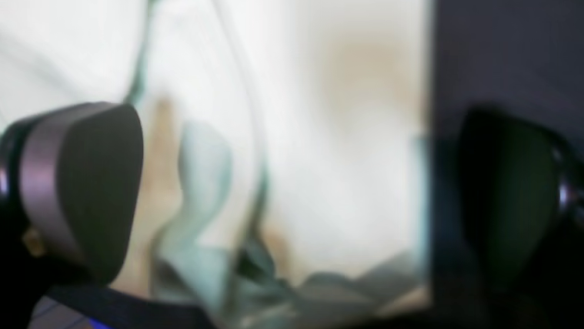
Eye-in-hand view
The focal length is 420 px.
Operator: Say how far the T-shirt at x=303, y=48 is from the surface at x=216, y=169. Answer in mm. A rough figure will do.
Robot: Somewhere around 51 mm.
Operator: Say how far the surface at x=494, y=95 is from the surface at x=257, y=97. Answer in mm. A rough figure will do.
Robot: Somewhere around 68 mm.
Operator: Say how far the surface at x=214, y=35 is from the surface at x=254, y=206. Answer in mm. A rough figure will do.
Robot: Somewhere around 57 mm.
